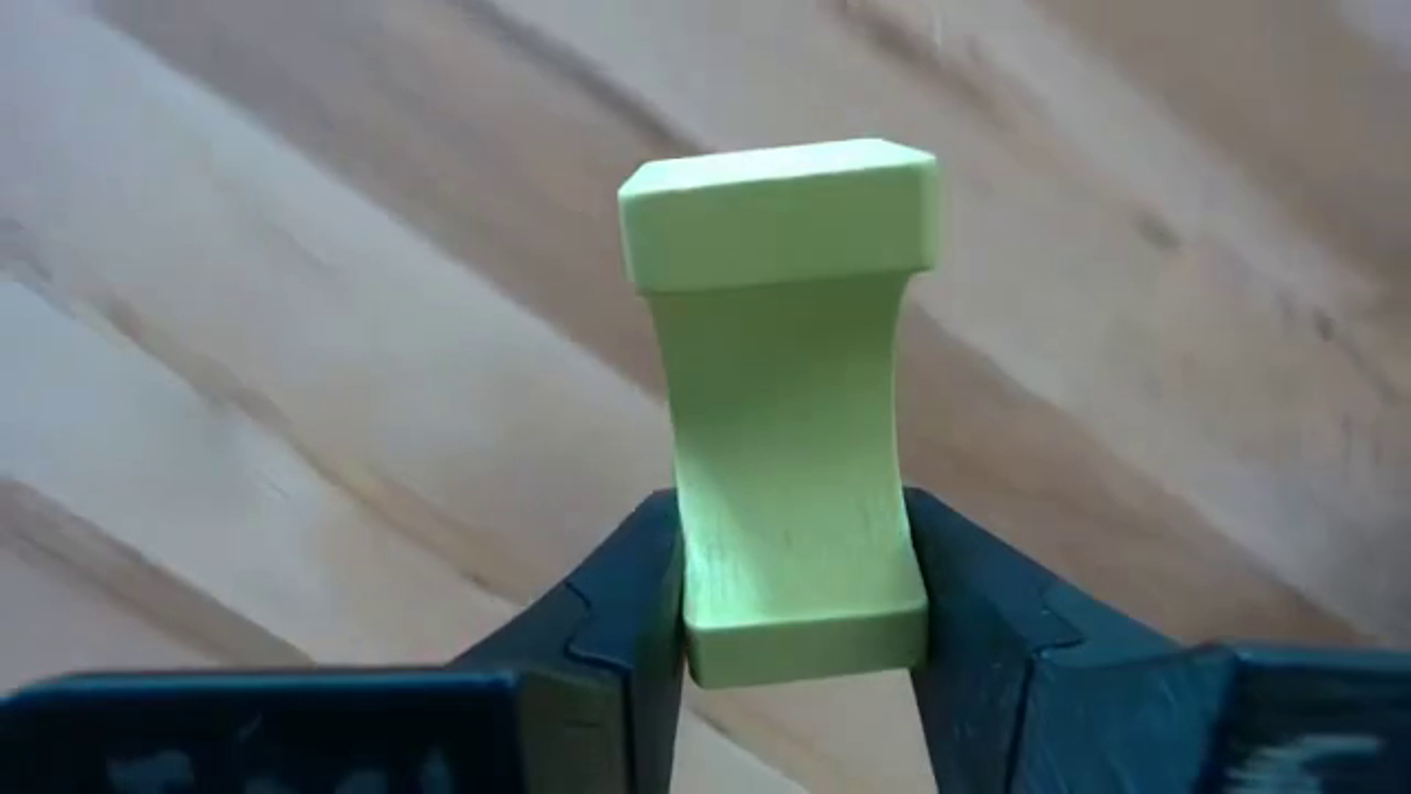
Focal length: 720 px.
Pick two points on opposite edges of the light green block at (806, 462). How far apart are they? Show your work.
Physical span ~ 6.4 cm
Edges: (774, 151), (829, 673)
Span in the image = sqrt((829 - 774)**2 + (673 - 151)**2) = 525 px
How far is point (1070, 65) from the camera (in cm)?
13.0
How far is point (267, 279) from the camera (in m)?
0.136
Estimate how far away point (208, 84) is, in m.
0.130
